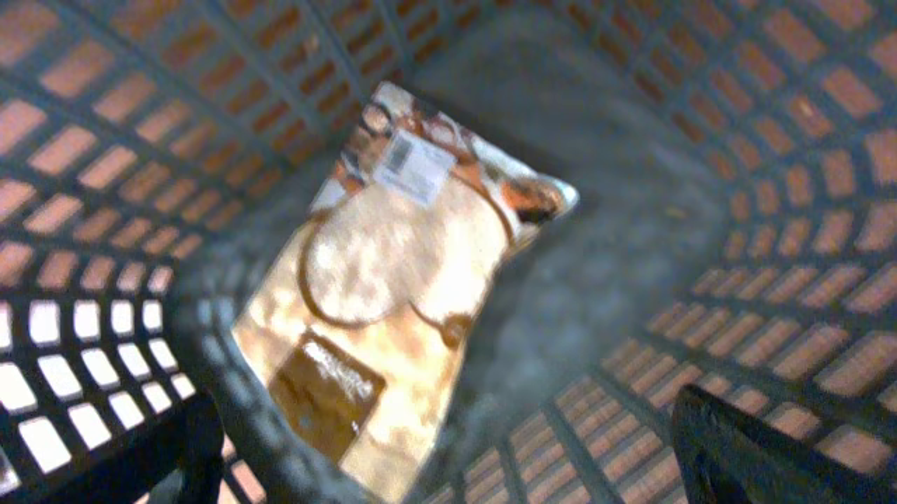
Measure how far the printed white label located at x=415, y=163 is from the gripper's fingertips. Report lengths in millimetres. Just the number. 236
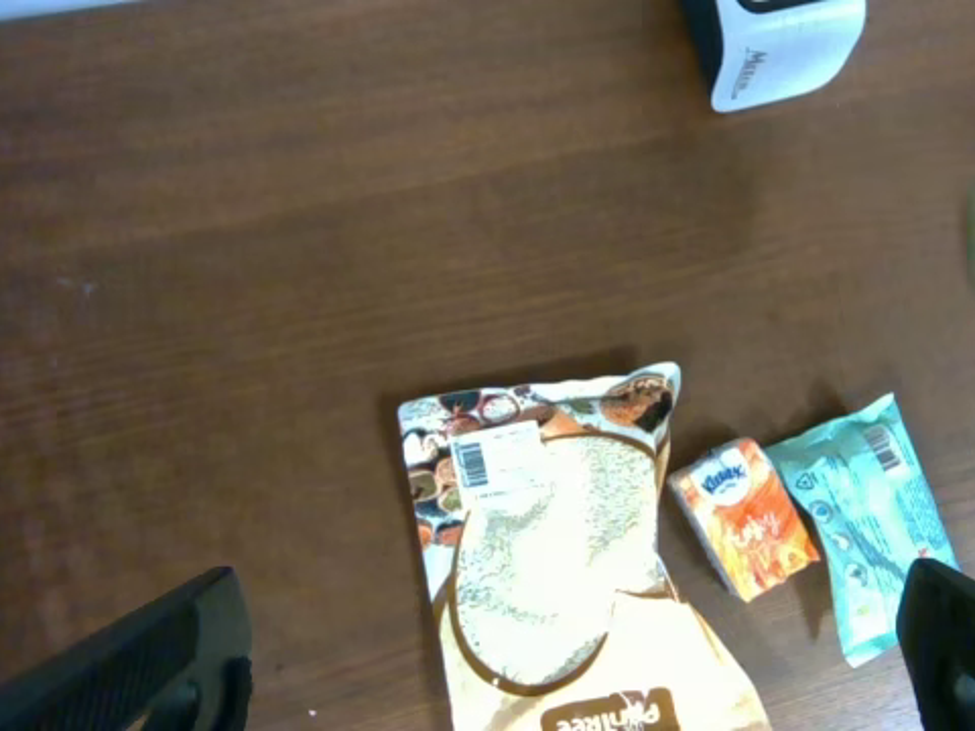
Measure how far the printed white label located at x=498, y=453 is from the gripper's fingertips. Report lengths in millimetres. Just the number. 265
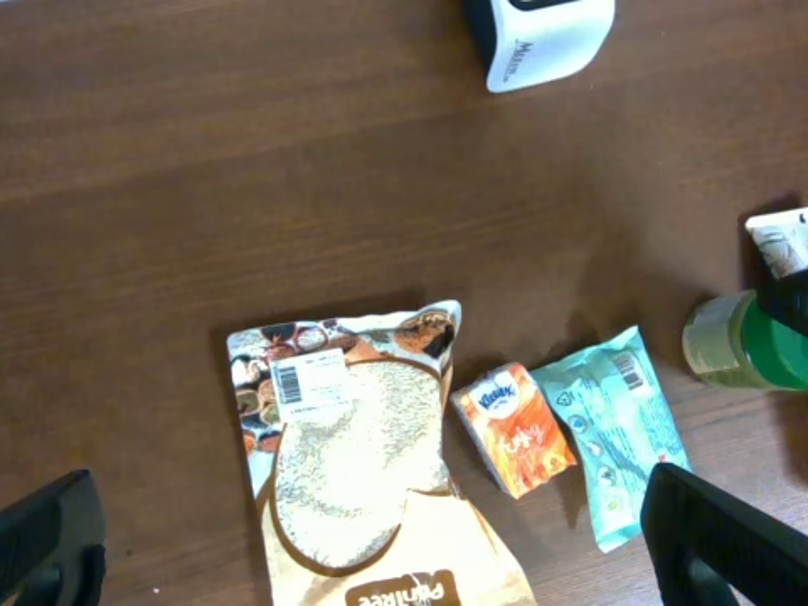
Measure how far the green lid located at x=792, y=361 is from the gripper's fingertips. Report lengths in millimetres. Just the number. 323
